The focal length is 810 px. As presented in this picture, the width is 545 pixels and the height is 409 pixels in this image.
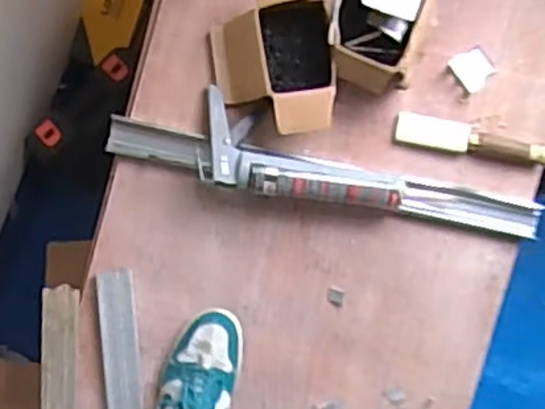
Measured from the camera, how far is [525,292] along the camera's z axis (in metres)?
2.012

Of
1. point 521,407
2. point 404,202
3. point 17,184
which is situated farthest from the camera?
point 521,407

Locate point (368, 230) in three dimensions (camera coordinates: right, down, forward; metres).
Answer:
(0.146, 0.039, 1.229)

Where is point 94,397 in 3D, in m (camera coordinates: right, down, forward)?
(-0.267, 0.290, 1.199)

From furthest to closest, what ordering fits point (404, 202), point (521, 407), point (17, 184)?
point (521, 407) > point (17, 184) > point (404, 202)

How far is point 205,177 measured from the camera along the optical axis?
1150 millimetres

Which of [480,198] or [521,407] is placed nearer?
[480,198]

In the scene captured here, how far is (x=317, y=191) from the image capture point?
1156 millimetres

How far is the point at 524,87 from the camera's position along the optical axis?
1.229m

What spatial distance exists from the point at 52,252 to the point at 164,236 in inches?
24.13

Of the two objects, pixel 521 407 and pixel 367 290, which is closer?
pixel 367 290

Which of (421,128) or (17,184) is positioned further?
(17,184)

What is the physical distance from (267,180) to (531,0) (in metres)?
0.487

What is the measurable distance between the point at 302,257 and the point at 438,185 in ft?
0.750

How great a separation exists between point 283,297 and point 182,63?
0.379m

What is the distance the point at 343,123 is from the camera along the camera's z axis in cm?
122.1

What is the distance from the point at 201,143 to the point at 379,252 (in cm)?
31.5

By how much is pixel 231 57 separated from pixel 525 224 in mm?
508

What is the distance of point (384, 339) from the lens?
123.3 cm

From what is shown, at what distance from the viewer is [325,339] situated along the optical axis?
1223 mm

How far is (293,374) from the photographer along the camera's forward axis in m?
1.227

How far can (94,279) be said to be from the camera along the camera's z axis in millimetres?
1201

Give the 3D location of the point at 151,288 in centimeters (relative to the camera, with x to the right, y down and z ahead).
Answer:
(-18.2, 12.6, 120.8)
